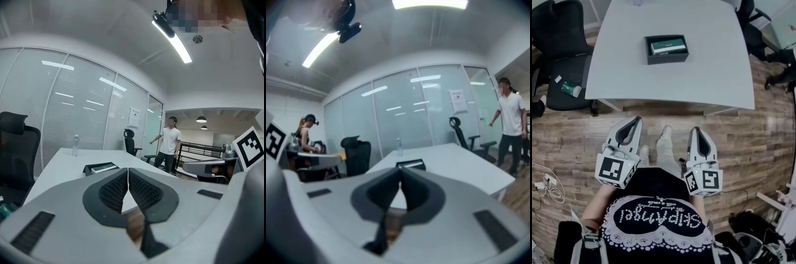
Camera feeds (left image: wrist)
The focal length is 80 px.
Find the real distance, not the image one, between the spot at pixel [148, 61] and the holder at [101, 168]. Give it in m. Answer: 2.85 m
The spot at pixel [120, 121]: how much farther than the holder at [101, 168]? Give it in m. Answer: 1.21 m
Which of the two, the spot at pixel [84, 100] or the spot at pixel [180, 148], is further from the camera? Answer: the spot at pixel [180, 148]
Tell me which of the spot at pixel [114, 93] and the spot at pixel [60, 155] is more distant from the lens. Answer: the spot at pixel [114, 93]
